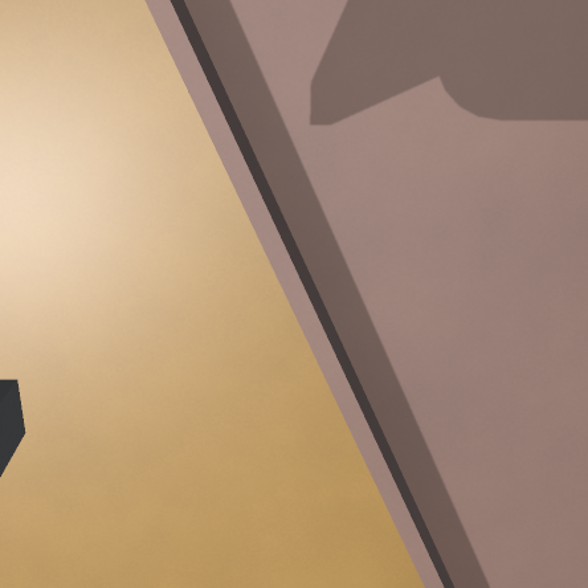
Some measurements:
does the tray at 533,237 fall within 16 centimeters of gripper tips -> Yes.
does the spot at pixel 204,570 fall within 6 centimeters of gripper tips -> No.
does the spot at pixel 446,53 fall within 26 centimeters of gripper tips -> Yes.
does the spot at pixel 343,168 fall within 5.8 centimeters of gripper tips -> No.
